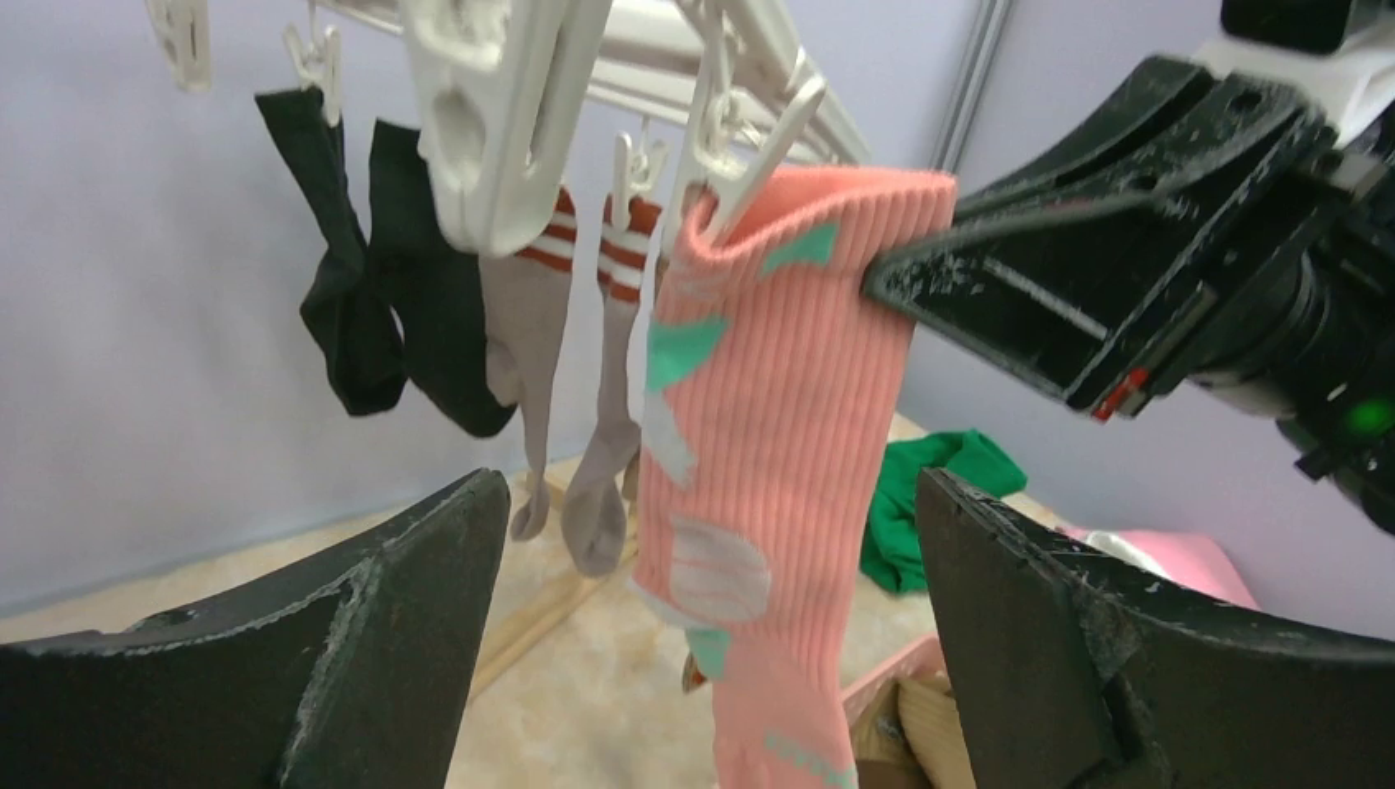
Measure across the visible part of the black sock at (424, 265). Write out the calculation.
Real span ≈ 22.0 cm
Opposite edges: (375, 129), (485, 435)
Span in the image = √((485 − 375)² + (435 − 129)²) = 325 px
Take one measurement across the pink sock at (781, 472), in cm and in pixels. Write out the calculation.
Real span ≈ 7.6 cm
Opposite edges: (643, 449), (872, 488)
Span in the image = √((872 − 643)² + (488 − 449)²) = 232 px
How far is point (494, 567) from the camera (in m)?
0.141
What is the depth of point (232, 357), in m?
0.539
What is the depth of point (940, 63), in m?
0.860
